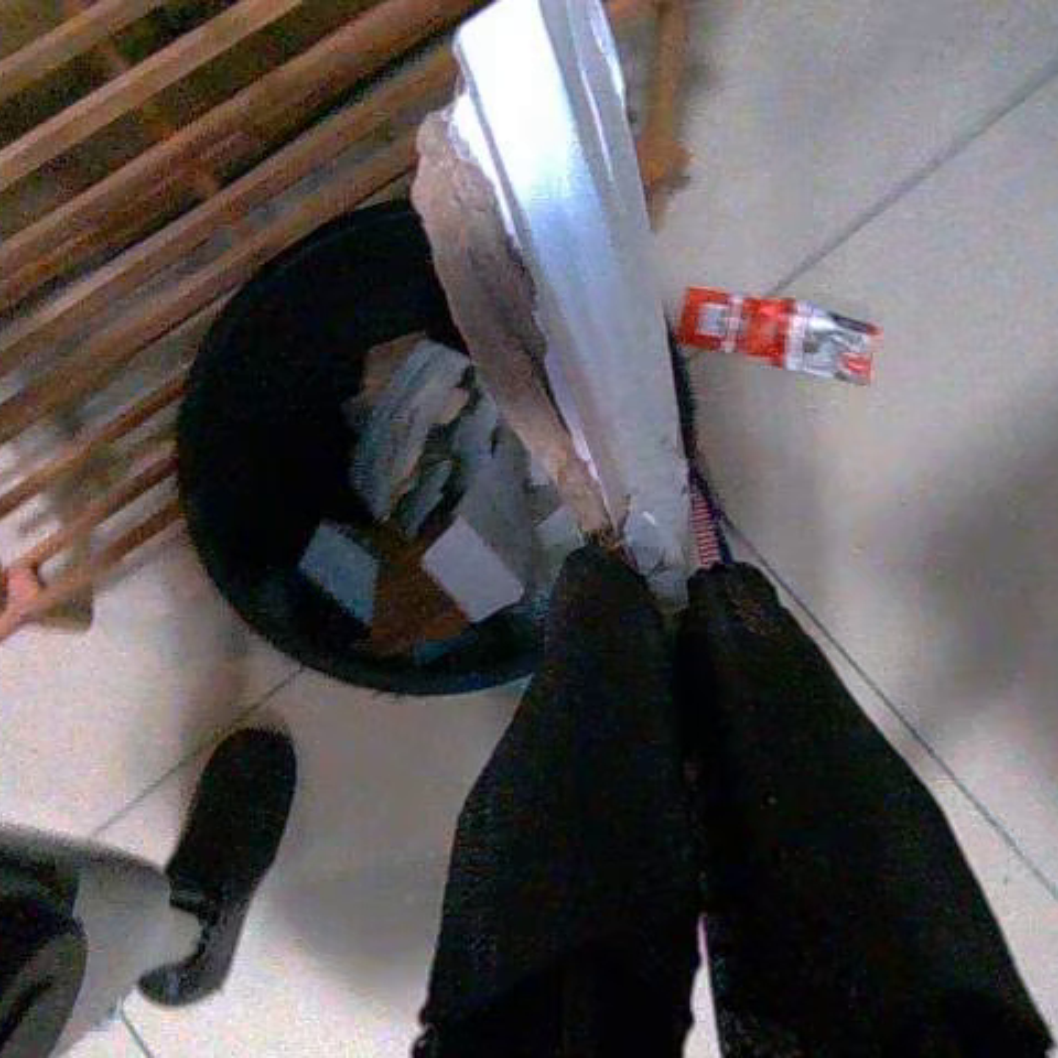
Q: Give your best guess for how wide the small red wrapper at <776, 333> is. [cm]
A: 5.9 cm
Q: How big is the small red wrapper at <776, 333> along its longest side, in cm?
A: 17.1 cm
Q: Camera distance of the small red wrapper at <776, 333>, in cm?
A: 75.6 cm
Q: Find the distance between the long silver wrapper at <558, 243> and the camera. [cm]
A: 8.9 cm
